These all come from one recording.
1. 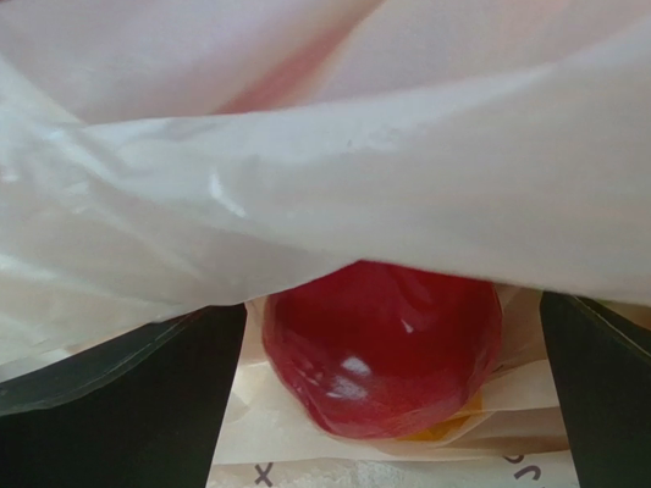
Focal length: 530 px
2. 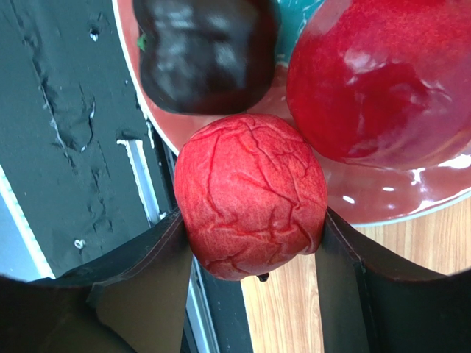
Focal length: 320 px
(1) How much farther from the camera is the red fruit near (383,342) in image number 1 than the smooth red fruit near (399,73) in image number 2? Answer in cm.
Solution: 4.1 cm
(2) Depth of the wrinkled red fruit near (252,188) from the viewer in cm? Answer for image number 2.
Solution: about 11.0 cm
